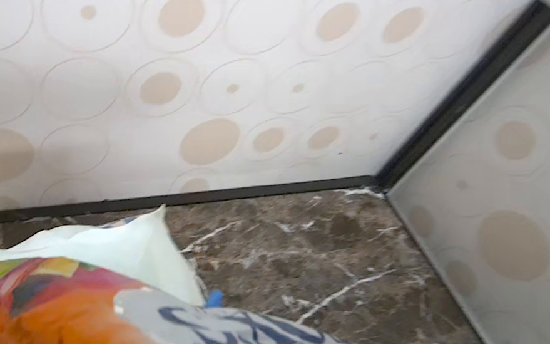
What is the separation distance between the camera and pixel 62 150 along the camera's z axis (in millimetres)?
556

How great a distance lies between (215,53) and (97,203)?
0.311 meters

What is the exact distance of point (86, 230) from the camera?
0.341m

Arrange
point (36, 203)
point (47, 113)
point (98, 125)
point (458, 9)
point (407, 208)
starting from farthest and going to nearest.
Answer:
point (407, 208) > point (458, 9) > point (36, 203) > point (98, 125) > point (47, 113)

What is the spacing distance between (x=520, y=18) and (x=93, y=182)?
0.691m

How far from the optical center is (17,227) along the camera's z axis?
55.4cm

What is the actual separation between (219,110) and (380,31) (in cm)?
24.5

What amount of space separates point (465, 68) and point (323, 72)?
0.900 feet

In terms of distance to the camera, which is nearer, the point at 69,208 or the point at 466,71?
the point at 69,208

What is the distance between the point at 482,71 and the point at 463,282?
13.78 inches

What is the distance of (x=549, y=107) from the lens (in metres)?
0.767

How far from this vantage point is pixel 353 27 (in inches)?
24.56

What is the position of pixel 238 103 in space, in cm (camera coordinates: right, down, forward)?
(-6.0, -9.7, 64.7)

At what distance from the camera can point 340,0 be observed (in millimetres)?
573

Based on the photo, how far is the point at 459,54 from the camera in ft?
2.544

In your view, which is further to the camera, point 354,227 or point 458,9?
point 354,227

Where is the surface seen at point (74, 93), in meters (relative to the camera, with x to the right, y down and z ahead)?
(-0.256, -0.094, 0.490)

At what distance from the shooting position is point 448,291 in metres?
0.850

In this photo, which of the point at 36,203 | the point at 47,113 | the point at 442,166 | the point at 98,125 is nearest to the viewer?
the point at 47,113

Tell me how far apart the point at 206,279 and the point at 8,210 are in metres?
0.329

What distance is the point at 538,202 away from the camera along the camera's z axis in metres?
0.796

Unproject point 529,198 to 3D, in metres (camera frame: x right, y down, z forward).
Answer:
(0.368, 0.033, 0.805)

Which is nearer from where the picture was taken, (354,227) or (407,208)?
(354,227)
